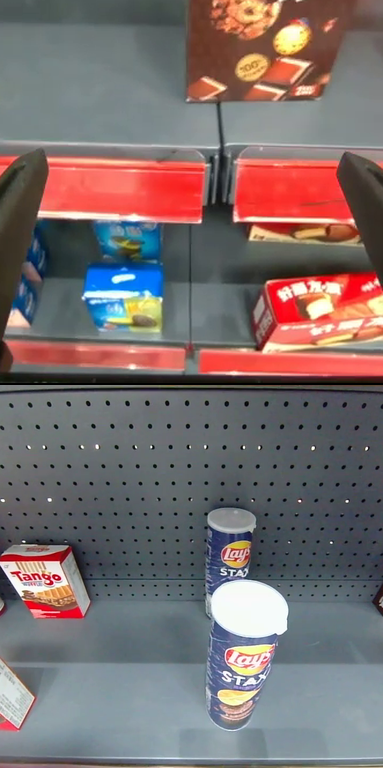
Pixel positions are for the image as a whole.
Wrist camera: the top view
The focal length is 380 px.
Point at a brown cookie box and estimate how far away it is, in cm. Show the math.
Position in the image: (267, 30)
Endpoints: (188, 34), (344, 34)
Size in the image = 344 - 188 = 156 px
Real size ≈ 8.8 cm
Depth = focal length * real size / size in the image = 380 * 8.8 / 156 = 21.4 cm
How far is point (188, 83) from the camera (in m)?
0.241
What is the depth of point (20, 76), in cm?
27.7
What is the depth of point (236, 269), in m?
0.606
